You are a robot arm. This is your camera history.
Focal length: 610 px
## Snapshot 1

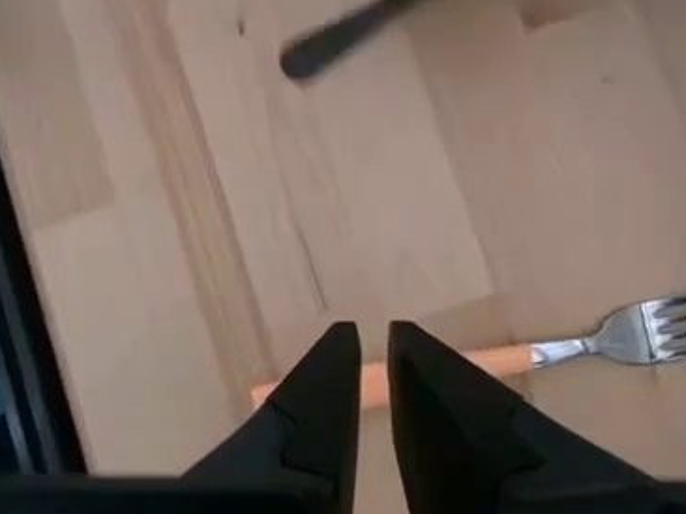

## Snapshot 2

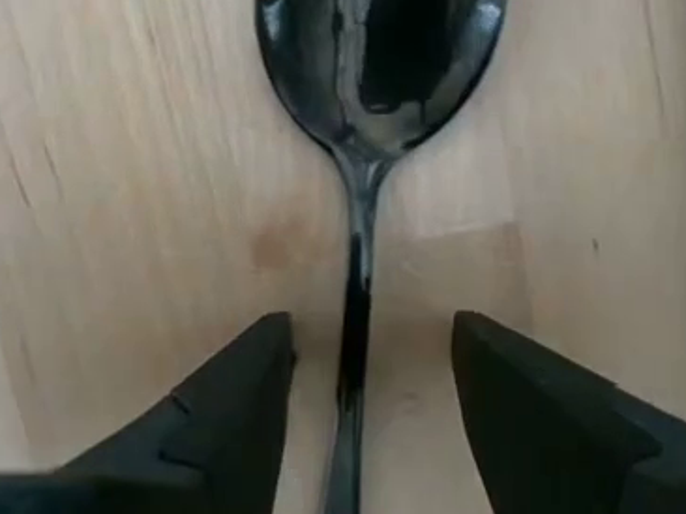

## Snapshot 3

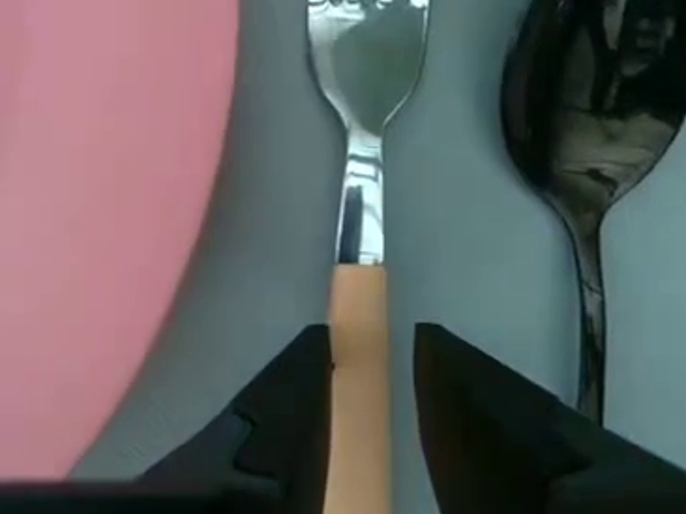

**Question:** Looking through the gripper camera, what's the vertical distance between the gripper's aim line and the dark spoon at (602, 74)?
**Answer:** up by 45 mm

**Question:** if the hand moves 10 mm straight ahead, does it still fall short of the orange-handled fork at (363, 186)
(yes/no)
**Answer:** yes

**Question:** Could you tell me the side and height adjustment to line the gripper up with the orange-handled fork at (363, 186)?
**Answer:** left by 3 mm and up by 24 mm

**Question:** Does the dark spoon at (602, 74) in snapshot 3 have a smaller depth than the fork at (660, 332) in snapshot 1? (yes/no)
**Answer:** yes

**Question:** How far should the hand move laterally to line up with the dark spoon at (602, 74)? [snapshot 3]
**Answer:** right by 43 mm

